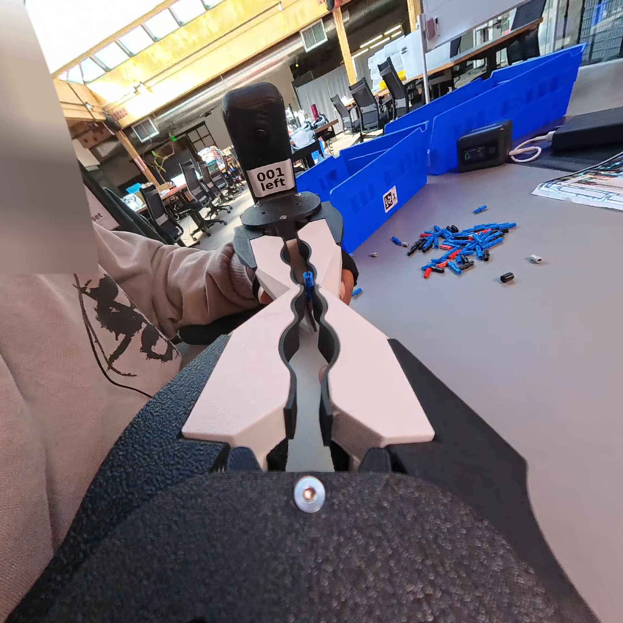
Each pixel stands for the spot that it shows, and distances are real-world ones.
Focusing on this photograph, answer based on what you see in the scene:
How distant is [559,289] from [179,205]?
5.193 m

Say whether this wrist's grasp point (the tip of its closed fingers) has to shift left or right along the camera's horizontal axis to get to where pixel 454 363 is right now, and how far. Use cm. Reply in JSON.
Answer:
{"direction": "right", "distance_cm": 11.2}

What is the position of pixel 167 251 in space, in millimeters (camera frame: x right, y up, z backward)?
(-220, 92, -400)

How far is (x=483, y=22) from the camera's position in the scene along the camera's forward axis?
205.5 centimetres

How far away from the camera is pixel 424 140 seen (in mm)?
463

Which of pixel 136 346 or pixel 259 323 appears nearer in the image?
pixel 259 323

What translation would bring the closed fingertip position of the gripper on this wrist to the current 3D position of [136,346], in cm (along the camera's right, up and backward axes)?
(-18.2, -5.1, -11.8)

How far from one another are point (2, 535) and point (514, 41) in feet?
13.100

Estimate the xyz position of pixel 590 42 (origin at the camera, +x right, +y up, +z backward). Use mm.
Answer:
(3691, 3550, -3455)

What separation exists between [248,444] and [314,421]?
0.160 metres

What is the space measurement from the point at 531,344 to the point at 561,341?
0.056 ft

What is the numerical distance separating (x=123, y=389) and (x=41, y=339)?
0.234 ft

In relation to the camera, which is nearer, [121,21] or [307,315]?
[307,315]

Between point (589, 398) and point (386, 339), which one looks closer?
point (386, 339)

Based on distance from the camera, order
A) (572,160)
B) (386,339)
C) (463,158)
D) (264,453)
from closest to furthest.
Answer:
(264,453)
(386,339)
(572,160)
(463,158)

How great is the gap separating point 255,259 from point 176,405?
0.445 ft

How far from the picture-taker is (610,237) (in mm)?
238

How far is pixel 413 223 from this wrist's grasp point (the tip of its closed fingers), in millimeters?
326

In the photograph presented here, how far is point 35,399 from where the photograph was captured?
0.574ft

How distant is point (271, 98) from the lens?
18.1 centimetres

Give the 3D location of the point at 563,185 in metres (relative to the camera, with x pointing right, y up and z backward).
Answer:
(0.303, 0.152, -0.315)

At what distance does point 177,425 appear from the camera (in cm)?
6.6

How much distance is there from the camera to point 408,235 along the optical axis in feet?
1.272

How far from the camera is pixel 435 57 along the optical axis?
10.578 ft

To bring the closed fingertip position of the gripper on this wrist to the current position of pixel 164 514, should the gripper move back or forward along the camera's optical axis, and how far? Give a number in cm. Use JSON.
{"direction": "back", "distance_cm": 10.6}

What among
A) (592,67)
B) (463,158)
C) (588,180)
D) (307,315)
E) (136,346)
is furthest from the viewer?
(592,67)

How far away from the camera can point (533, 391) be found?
16.8 cm
